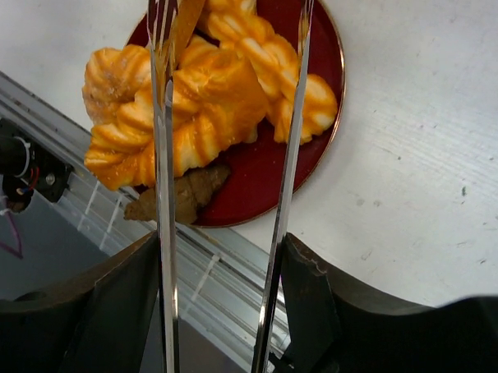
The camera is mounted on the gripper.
Query: Relative to my gripper, is the bread near (209,99) on the left or the right?
Result: Left
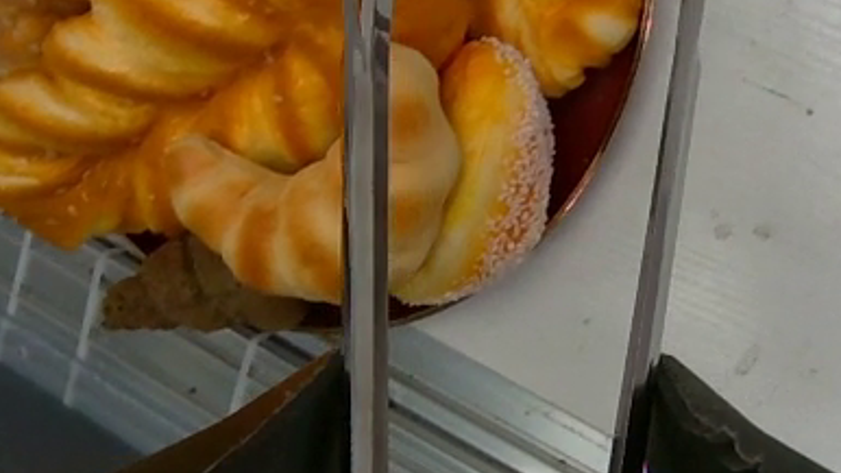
Query: Relative to my gripper, is the bread near (210,64) on the left or the right?
Result: Left
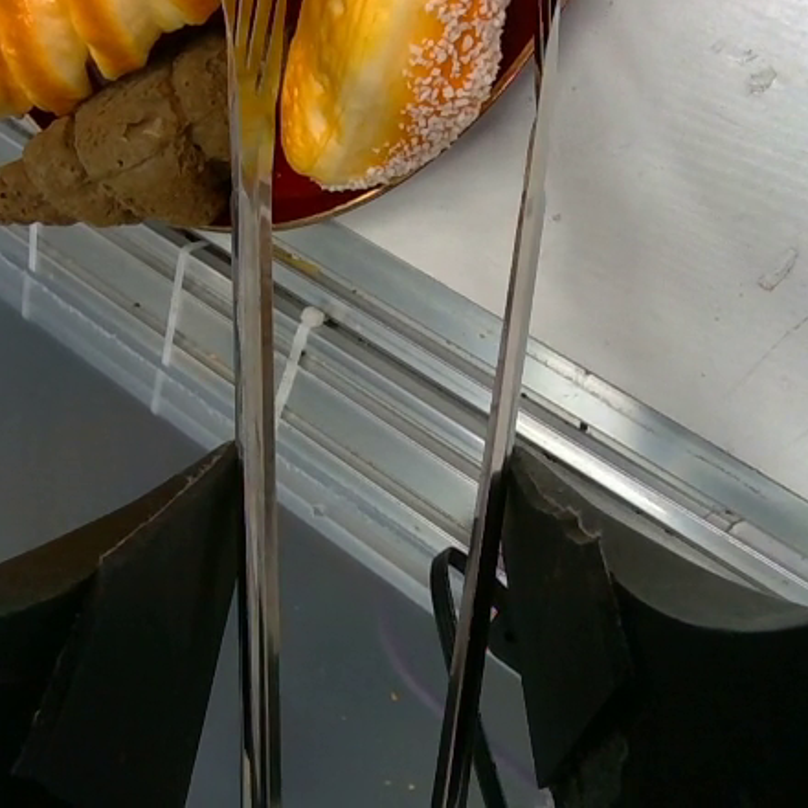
Query: Relative to my gripper, is the metal rail on the left or the right?
Result: Right
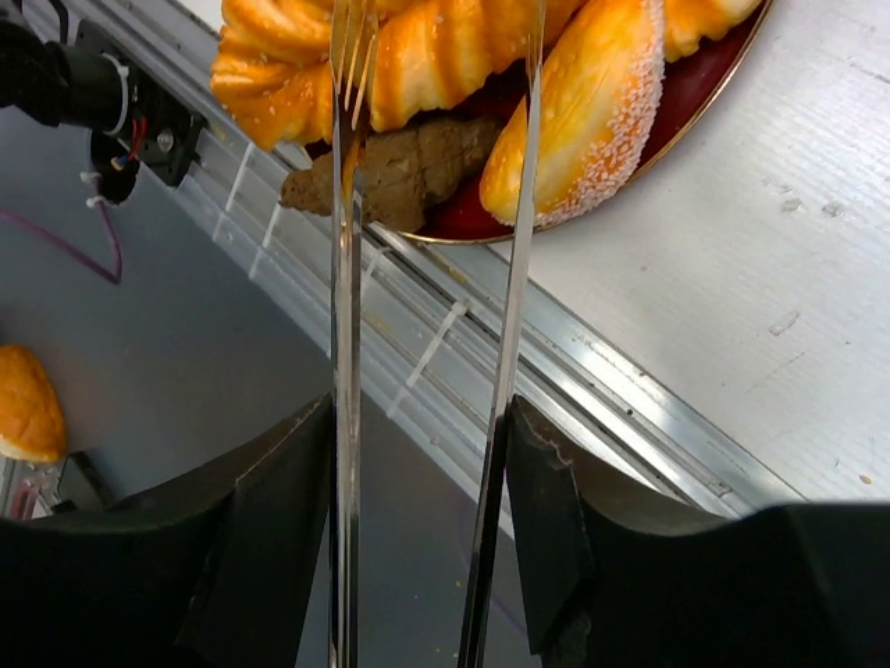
Query: Relative to my gripper, is the long sugary bun near (584,112) on the left or the right?
Result: Right
